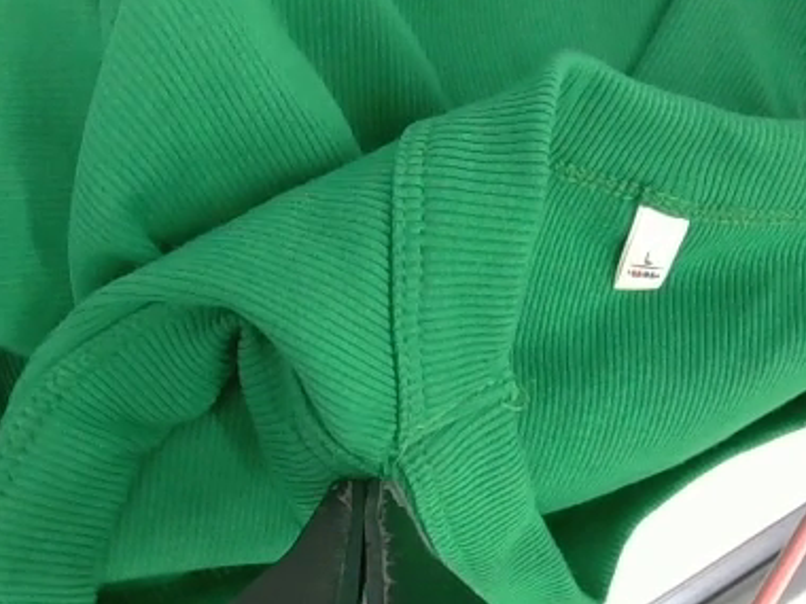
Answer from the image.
In 3D, how far are the fingertips from the fabric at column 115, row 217? A rough figure will do. Reply in plain English.
From the end effector fingertips to the fabric it is 6 cm.

